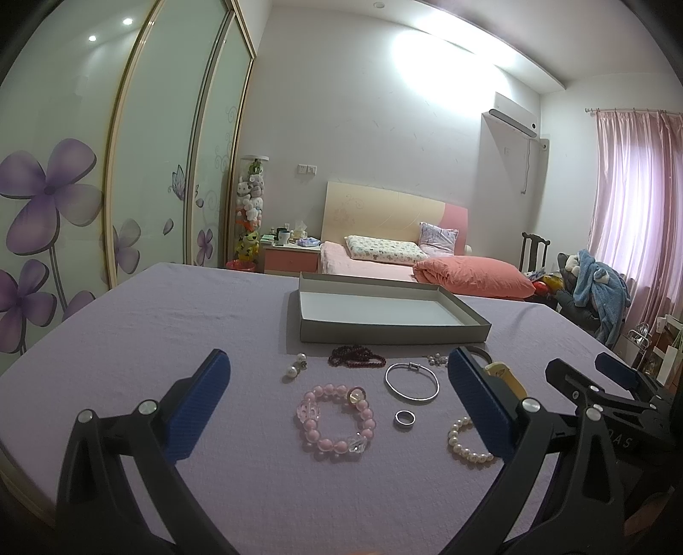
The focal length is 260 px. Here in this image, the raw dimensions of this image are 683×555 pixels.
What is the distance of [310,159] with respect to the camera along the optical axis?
2.186 metres

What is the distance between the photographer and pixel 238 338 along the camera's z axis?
0.332 metres

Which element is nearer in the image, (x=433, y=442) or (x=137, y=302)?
(x=433, y=442)

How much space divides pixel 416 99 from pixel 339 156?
1033 millimetres

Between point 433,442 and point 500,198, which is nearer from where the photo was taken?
point 433,442

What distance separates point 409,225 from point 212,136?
187.2cm

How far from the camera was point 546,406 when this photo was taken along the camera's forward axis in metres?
0.242

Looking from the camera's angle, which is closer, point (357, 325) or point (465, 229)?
point (357, 325)

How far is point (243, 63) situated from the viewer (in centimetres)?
156.8

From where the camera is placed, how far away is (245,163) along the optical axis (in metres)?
2.023

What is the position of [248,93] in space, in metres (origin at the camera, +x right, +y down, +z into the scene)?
(-0.858, -1.728, 1.888)

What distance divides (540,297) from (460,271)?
1.381 meters

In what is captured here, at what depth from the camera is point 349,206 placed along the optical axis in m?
2.300

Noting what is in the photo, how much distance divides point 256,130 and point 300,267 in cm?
132.8

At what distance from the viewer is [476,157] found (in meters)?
2.342

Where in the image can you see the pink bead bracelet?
(336, 423)

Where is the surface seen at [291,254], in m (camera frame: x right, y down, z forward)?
(-0.394, -0.192, 2.089)

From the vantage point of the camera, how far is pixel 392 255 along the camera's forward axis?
203.0 cm
